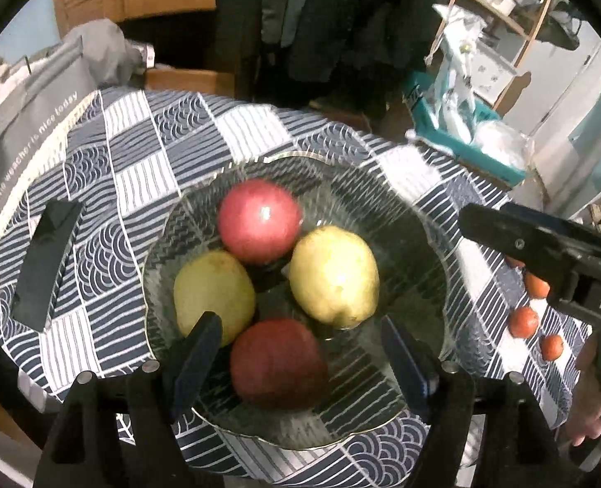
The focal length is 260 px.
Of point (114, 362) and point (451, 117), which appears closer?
point (114, 362)

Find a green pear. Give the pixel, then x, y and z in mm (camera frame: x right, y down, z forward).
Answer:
[215, 293], at (-56, 32, 157)

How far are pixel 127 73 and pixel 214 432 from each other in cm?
79.0

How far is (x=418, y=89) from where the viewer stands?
454mm

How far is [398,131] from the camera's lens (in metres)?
0.527

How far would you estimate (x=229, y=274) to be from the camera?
0.552ft

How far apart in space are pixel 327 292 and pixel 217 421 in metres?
0.119

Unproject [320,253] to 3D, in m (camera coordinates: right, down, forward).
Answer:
(0.014, 0.007, 0.179)

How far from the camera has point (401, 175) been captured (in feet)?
0.939

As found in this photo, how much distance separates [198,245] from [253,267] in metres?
0.061

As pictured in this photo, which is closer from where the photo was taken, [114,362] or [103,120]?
[114,362]

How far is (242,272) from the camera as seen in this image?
0.179 m

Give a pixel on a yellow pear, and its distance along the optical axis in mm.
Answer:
[335,274], 172 mm

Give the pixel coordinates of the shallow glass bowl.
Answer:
(417, 233)

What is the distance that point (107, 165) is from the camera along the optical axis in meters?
0.243

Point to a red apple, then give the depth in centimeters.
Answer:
(260,221), 18.3 centimeters

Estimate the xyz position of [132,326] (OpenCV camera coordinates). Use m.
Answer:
(-0.151, 0.073, 0.182)

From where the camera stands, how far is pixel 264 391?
129 millimetres

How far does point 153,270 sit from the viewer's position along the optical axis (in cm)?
18.1

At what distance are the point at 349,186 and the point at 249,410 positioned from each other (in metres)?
0.228

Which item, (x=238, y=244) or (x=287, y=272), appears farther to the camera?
(x=287, y=272)
